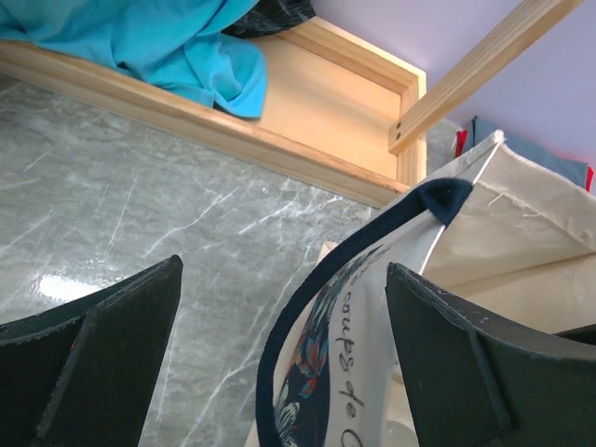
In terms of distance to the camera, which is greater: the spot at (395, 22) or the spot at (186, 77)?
The spot at (395, 22)
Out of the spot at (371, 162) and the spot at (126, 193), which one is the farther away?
The spot at (371, 162)
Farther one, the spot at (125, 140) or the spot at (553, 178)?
The spot at (125, 140)
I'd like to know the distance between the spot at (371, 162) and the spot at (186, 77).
268 millimetres
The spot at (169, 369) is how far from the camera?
342 millimetres
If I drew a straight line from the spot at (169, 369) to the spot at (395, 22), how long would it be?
533 millimetres
